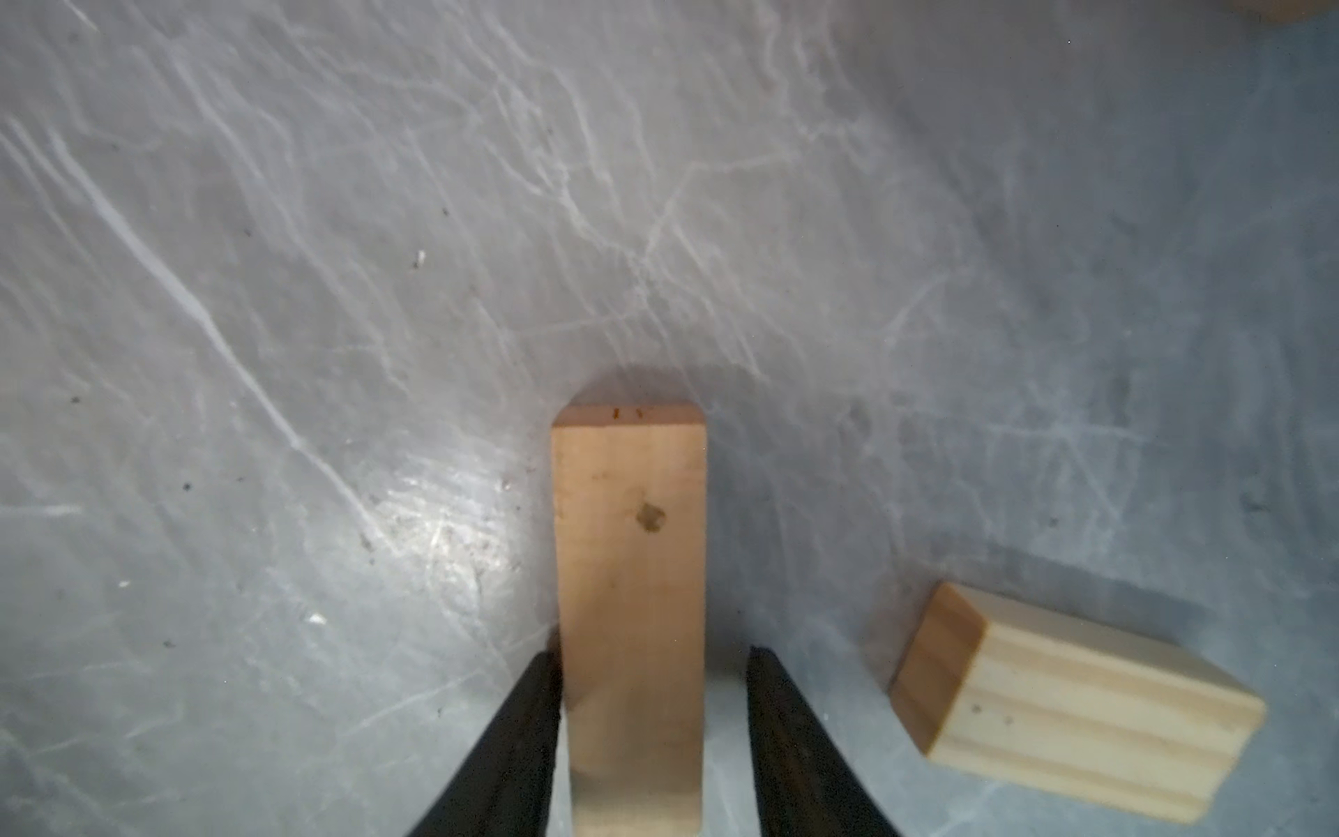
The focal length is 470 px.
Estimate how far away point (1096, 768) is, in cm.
9.1
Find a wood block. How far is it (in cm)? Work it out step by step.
Pixel: (630, 455)
Edges: (559, 620), (704, 620)
Apparent size = 704 − 559 = 145 px
Physical size ≈ 2.4 cm
Distance from the camera = focal length × physical size / apparent size = 470 × 2.4 / 145 = 7.8 cm
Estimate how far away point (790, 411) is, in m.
0.089
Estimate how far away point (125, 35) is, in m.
0.073
